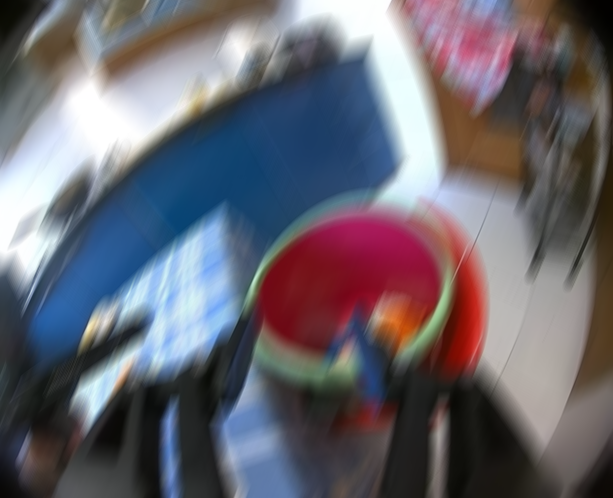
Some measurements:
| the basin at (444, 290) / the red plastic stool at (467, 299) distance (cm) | 5.1 |
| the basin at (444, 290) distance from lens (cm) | 19.7 |
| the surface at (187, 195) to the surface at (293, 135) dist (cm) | 45.6 |
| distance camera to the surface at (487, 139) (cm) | 74.8 |
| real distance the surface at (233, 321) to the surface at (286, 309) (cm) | 11.8 |
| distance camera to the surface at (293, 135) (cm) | 83.1 |
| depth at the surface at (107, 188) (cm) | 50.4 |
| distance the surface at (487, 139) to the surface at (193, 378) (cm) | 125.9 |
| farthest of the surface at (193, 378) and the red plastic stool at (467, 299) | red plastic stool at (467, 299) |
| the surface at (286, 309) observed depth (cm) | 34.7 |
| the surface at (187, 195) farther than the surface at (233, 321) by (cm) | 44.1 |
